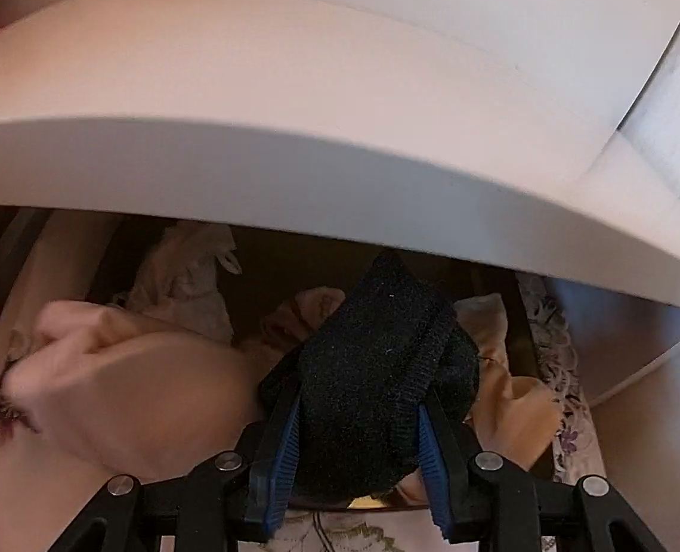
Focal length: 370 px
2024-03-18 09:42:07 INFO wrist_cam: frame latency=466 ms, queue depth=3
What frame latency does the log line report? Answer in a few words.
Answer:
466 ms
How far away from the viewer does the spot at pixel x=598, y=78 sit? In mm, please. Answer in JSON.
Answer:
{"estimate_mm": 259}
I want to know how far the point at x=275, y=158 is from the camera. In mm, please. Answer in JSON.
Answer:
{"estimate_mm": 72}
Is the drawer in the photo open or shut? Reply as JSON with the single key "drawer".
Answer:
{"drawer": "open"}
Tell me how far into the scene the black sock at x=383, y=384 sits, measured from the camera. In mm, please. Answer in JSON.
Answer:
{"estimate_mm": 108}
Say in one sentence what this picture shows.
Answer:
A gripper with blue-lined jaws holds a dark knitted item over an open pale drawer that has pink, white and peach fabric in it.
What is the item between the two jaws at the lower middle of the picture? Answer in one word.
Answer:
Sock
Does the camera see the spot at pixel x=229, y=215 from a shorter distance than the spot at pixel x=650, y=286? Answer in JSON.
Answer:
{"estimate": true}
